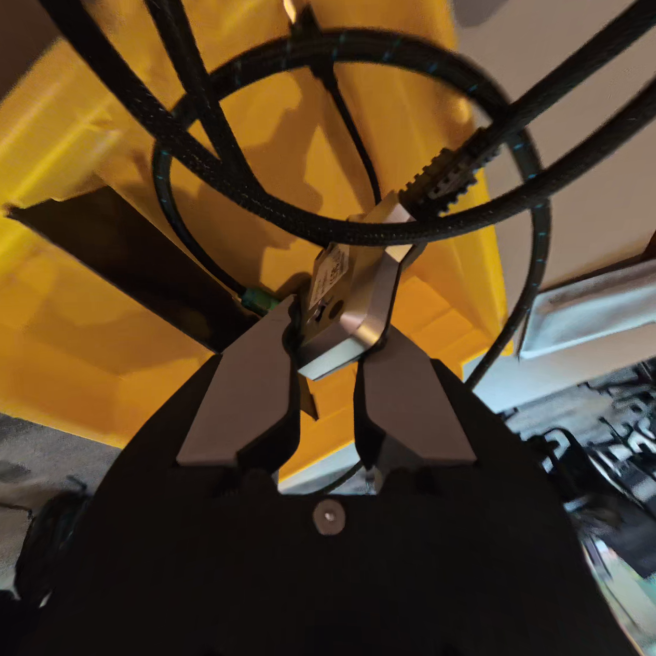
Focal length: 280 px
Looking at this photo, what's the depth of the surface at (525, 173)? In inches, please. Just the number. 3.5
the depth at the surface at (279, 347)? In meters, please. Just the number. 0.098
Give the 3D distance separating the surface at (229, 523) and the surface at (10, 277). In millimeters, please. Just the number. 236
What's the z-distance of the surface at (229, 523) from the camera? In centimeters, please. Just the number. 4.9
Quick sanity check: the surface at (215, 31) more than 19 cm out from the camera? no
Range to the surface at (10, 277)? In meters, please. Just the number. 0.176
